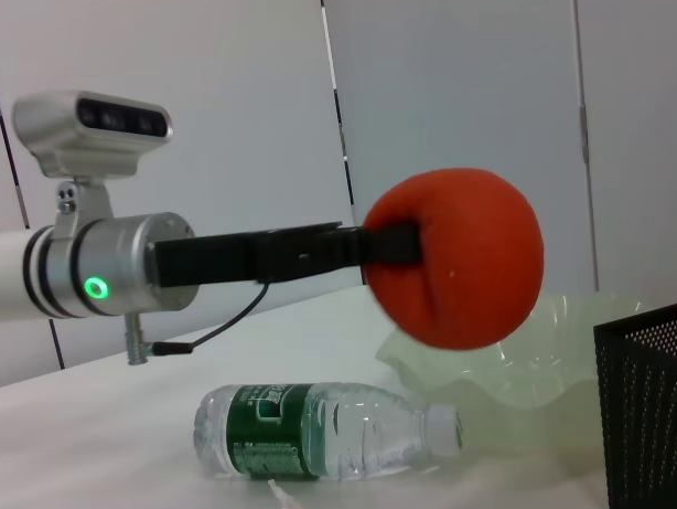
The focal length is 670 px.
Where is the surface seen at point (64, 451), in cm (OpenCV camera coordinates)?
(-22.5, 16.2, 55.8)

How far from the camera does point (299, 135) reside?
889 millimetres

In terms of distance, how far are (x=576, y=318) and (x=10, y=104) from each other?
63.4 centimetres

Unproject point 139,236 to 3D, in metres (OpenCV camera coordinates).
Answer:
(-0.103, -0.009, 0.347)

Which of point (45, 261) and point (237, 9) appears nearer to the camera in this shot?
point (45, 261)

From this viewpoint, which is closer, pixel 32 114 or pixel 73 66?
pixel 32 114

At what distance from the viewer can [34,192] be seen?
2.536ft

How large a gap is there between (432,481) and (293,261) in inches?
7.44

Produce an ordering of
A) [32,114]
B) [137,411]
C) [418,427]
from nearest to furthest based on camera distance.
[32,114], [418,427], [137,411]

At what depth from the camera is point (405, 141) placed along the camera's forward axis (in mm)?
793

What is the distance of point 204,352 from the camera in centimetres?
75.4

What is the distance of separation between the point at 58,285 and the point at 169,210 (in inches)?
18.91

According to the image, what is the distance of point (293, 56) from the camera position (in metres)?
0.872

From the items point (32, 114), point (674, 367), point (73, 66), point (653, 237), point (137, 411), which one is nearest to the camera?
point (674, 367)

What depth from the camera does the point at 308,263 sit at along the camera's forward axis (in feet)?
1.085

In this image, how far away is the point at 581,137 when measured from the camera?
22.41 inches

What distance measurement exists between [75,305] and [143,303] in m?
0.042

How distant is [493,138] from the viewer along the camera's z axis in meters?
0.662

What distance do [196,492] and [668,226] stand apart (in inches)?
15.76

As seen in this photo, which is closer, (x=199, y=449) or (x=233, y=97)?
(x=199, y=449)

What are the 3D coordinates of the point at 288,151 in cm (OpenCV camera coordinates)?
(-6.6, -13.6, 88.5)

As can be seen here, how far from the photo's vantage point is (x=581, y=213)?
589 mm

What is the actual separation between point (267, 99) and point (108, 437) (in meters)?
0.472
